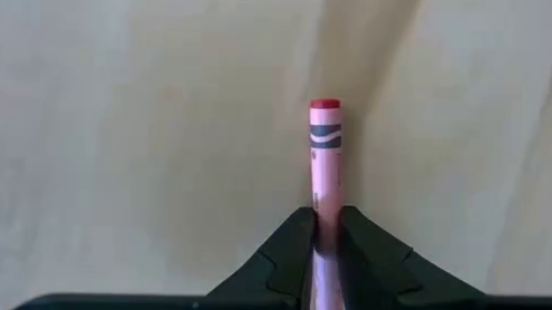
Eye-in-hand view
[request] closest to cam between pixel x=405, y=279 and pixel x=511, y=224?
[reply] Between pixel x=405, y=279 and pixel x=511, y=224, the one closer to the camera is pixel x=405, y=279.
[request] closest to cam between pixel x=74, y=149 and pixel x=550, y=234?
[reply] Between pixel x=74, y=149 and pixel x=550, y=234, the one closer to the camera is pixel x=74, y=149.
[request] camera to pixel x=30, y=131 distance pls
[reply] The picture puts pixel x=30, y=131 at a depth of 0.089 m.
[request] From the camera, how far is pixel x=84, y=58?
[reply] In this image, the depth of pixel x=84, y=58 is roughly 0.088 m.
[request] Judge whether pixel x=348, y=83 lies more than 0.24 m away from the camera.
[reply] nope
